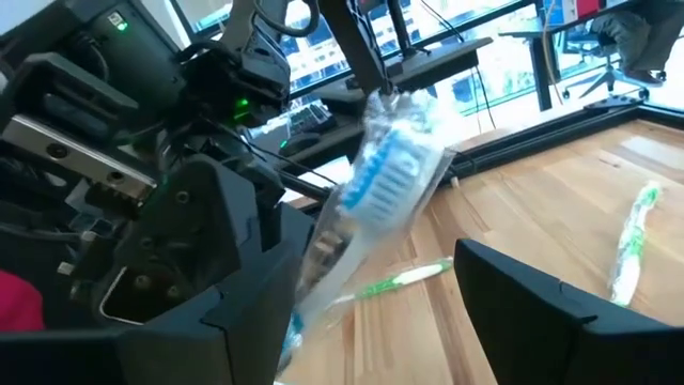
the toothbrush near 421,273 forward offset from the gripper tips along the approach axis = 0.258 metres
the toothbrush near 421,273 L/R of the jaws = right
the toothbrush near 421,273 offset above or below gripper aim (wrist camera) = down: 0.181 metres
